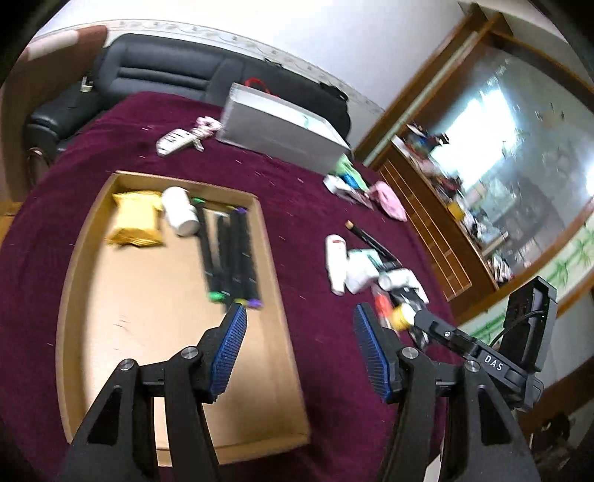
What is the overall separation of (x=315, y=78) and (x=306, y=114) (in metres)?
1.150

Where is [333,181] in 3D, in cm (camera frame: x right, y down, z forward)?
(8.1, -15.9, 50.2)

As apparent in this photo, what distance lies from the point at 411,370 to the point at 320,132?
0.628 meters

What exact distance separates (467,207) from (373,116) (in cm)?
114.4

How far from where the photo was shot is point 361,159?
5.514 ft

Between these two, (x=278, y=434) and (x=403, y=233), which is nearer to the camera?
(x=278, y=434)

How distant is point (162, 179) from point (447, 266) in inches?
46.14

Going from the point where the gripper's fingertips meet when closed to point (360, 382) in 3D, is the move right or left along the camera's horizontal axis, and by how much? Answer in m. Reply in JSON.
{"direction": "right", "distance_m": 0.081}

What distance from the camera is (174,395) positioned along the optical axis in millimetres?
53

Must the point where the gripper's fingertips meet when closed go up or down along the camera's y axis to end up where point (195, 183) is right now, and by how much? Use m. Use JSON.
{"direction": "up", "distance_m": 0.120}

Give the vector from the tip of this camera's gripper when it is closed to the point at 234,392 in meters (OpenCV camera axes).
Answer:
(-0.058, 0.096, 0.044)

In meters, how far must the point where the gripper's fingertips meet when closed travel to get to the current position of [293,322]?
0.140

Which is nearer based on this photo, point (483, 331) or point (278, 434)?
point (278, 434)

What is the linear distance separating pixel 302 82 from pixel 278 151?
1178 millimetres

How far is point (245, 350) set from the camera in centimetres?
20.7

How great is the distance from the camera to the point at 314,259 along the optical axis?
0.347m

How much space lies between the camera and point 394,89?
4.641ft

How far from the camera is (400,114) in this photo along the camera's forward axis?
1.364m

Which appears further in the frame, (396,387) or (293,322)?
(293,322)

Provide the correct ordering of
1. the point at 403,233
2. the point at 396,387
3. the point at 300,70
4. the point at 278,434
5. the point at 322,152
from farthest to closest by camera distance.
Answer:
the point at 300,70 > the point at 403,233 > the point at 322,152 > the point at 278,434 > the point at 396,387

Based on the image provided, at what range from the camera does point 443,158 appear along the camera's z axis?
1.159 metres

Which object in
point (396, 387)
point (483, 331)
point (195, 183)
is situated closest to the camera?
point (396, 387)

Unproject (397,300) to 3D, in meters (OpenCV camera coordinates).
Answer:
(0.178, 0.087, 0.373)

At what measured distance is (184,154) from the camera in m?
0.335

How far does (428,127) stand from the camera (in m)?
1.211

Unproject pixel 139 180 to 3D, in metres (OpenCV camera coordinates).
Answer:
(-0.194, -0.087, 0.220)

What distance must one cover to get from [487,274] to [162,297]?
45.79 inches
